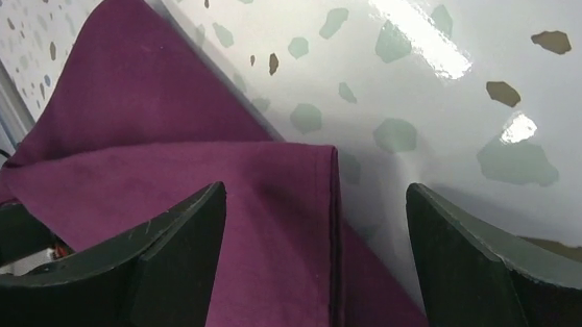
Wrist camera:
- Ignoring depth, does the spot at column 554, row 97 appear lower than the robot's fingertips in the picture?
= no
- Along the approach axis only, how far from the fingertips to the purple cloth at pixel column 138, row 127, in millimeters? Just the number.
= 52
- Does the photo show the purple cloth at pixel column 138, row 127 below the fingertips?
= no
